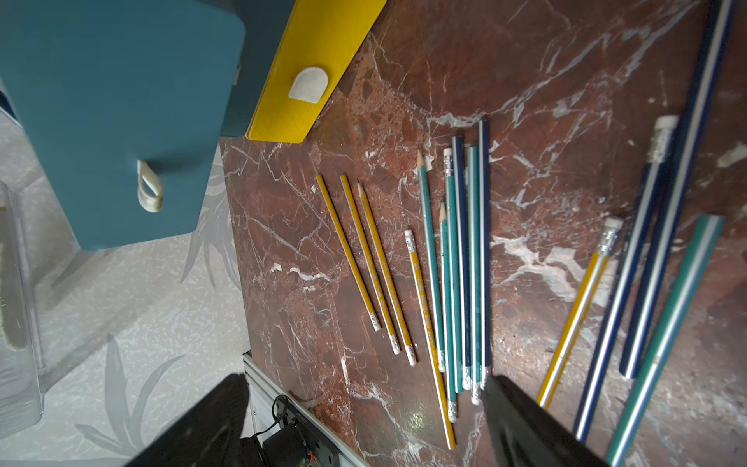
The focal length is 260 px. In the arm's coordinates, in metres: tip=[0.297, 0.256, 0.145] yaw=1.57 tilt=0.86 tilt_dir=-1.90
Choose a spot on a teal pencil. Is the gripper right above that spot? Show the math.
Teal pencil: at (455, 283)
Where the gripper would land: (511, 282)
Error right in the picture ≈ -0.039 m
Error up in the picture ≈ -0.011 m
Picture right, in the arm's axes = (cos(yaw), sin(yaw)) = (cos(1.57), sin(1.57)) = (0.001, 1.000)
Picture up, in the arm's axes = (-sin(yaw), cos(yaw)) = (-1.000, 0.001)
Move = error right × picture right + error up × picture up = -0.039 × (0.001, 1.000) + (-0.011) × (-1.000, 0.001) = (0.011, -0.039) m
Target = tip + move = (0.297, 0.256) + (0.011, -0.039) = (0.308, 0.217) m
Length of the move = √(0.011² + (-0.039)²) = 0.041 m
Lined up (within 0.02 m)? 0.041 ≥ 0.02, so no
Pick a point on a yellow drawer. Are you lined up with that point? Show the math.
Yellow drawer: at (328, 28)
Where the gripper would land: (511, 282)
Error right in the picture ≈ -0.147 m
Error up in the picture ≈ 0.180 m
Picture right, in the arm's axes = (cos(yaw), sin(yaw)) = (cos(1.57), sin(1.57)) = (0.001, 1.000)
Picture up, in the arm's axes = (-sin(yaw), cos(yaw)) = (-1.000, 0.001)
Move = error right × picture right + error up × picture up = -0.147 × (0.001, 1.000) + 0.180 × (-1.000, 0.001) = (-0.180, -0.147) m
Target = tip + move = (0.297, 0.256) + (-0.180, -0.147) = (0.117, 0.109) m
Length of the move = √((-0.180)² + (-0.147)²) = 0.232 m
Lined up (within 0.02 m)? 0.232 ≥ 0.02, so no
